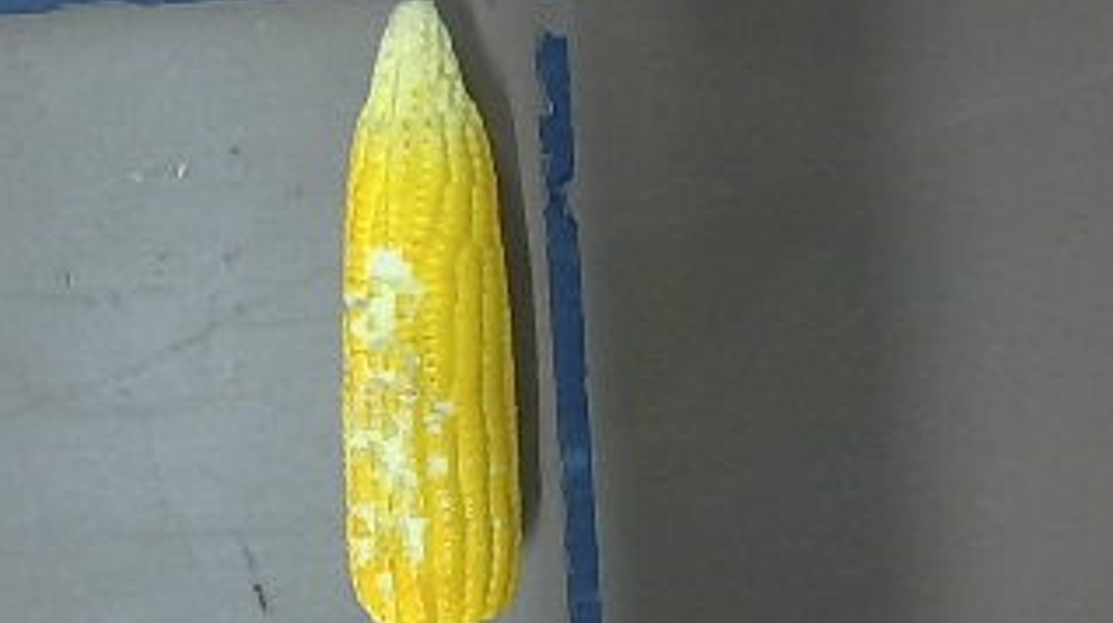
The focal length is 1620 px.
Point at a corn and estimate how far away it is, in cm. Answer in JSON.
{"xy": [428, 411], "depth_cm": 46.5}
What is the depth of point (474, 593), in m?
0.479
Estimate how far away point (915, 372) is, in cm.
50.6
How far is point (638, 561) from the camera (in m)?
0.519
